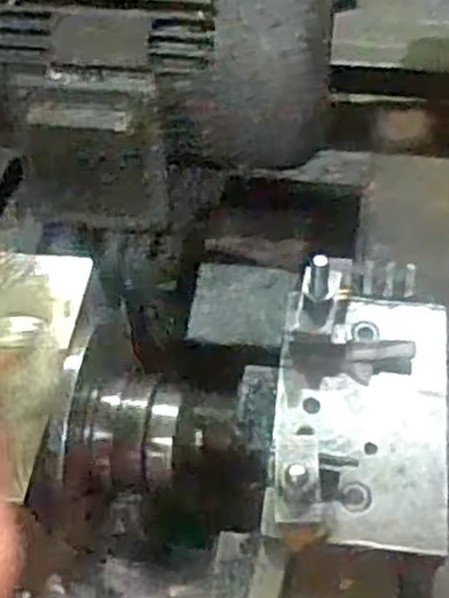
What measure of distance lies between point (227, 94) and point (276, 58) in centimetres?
4.9

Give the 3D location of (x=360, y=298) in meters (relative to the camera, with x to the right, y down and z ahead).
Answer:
(0.098, 0.000, 0.589)

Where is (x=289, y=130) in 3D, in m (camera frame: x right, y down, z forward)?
(0.054, -0.141, 0.681)

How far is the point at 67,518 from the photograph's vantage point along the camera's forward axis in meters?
0.546

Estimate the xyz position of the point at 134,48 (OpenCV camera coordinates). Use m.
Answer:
(-0.074, -0.205, 0.666)

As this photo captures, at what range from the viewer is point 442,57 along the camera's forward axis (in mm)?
978

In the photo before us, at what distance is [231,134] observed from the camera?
686mm

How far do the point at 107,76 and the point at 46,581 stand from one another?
1.283 ft

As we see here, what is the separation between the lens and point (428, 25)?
102.1cm

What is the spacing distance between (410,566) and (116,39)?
46.0 cm

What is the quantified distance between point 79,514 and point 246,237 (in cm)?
88.3

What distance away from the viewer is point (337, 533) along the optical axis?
0.500 m

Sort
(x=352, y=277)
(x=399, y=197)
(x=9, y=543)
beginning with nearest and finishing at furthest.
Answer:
1. (x=9, y=543)
2. (x=352, y=277)
3. (x=399, y=197)

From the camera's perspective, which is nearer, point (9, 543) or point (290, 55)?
point (9, 543)

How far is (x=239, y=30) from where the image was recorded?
25.35 inches

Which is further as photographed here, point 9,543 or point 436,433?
point 436,433

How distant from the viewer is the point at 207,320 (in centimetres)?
111.4

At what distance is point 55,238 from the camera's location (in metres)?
0.759

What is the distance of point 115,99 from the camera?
630mm

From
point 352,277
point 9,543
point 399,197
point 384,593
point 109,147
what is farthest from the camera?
point 399,197

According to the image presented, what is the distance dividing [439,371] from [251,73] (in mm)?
281

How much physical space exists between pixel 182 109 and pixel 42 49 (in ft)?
0.408

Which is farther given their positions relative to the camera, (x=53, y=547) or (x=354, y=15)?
(x=354, y=15)
